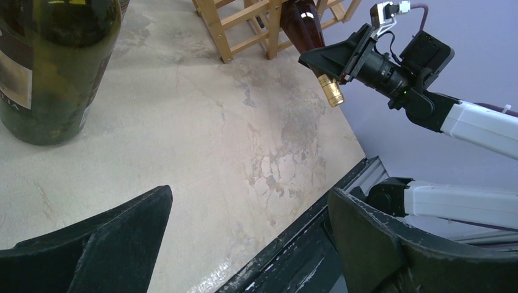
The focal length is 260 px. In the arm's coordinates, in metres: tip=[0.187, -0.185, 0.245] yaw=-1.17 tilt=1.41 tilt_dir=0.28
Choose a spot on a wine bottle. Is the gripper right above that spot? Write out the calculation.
Wine bottle: at (60, 33)
Going straight down, the gripper lands at: (131, 247)
Offset right in the image ~ -0.117 m
Offset up in the image ~ 0.094 m
Image right, in the arm's axes = (cos(yaw), sin(yaw)) = (cos(-1.17), sin(-1.17)) = (0.390, -0.921)
Image up, in the arm's axes = (-sin(yaw), cos(yaw)) = (0.921, 0.390)
Move = offset right * image right + offset up * image up = -0.117 * (0.390, -0.921) + 0.094 * (0.921, 0.390) = (0.041, 0.144) m
Goal = tip + move = (0.187, -0.185) + (0.041, 0.144) = (0.228, -0.041) m
Distance to move = sqrt(0.041**2 + 0.144**2) = 0.150 m
Lined up (within 0.02 m)? 0.150 >= 0.02, so no
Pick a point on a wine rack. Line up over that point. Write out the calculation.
Wine rack: at (269, 15)
Going straight down, the gripper lands at: (131, 247)
Offset right in the image ~ 0.113 m
Offset up in the image ~ 0.408 m
Image right, in the arm's axes = (cos(yaw), sin(yaw)) = (cos(-1.17), sin(-1.17)) = (0.390, -0.921)
Image up, in the arm's axes = (-sin(yaw), cos(yaw)) = (0.921, 0.390)
Move = offset right * image right + offset up * image up = 0.113 * (0.390, -0.921) + 0.408 * (0.921, 0.390) = (0.420, 0.055) m
Goal = tip + move = (0.187, -0.185) + (0.420, 0.055) = (0.607, -0.130) m
Distance to move = sqrt(0.420**2 + 0.055**2) = 0.424 m
Lined up already (within 0.02 m)? 0.424 >= 0.02, so no
